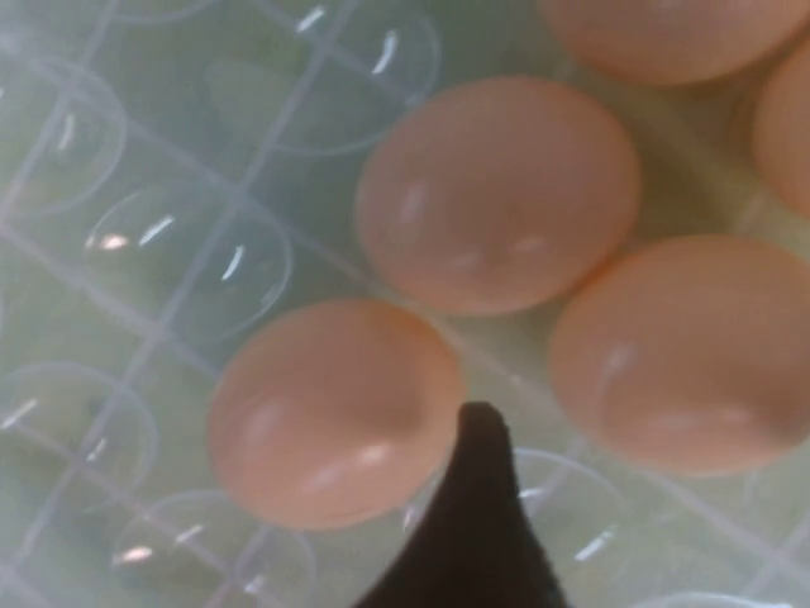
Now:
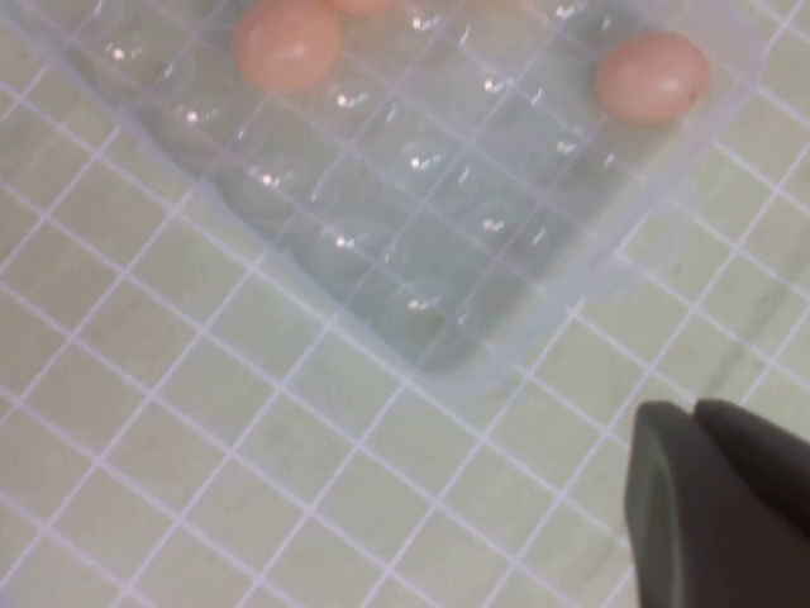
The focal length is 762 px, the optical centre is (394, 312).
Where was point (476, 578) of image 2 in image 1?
out of view
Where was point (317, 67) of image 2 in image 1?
[384, 510]
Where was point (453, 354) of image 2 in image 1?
out of view
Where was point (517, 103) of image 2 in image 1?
out of view
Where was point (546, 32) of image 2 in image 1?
out of view
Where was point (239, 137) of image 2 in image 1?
[253, 557]
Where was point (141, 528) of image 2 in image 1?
out of view
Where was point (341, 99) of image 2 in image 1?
hidden
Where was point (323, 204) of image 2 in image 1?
out of view
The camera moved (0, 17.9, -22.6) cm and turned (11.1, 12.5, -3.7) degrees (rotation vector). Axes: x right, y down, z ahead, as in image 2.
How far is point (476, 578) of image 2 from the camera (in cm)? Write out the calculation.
Same point in image 1: out of view, so can't triangulate
Depth by eye ≈ 37.3 cm
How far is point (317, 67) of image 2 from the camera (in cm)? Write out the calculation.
Same point in image 1: (384, 510)
Lens distortion: small
Without the rotation = (384, 510) rotated by (-11.1, -12.5, 3.7) degrees = (187, 681)
Parallax in y = 681 - 67 = 614 px
Pixels from centre = 681 - 312 = 369 px
Depth = (focal length × move down - pixels from centre × move ahead) / parallax = (762 × 17.9 - 369 × (-22.6)) / 614 = (13639.8 - (-8339.4)) / 614 = 21979.2 / 614 = 35.8 cm
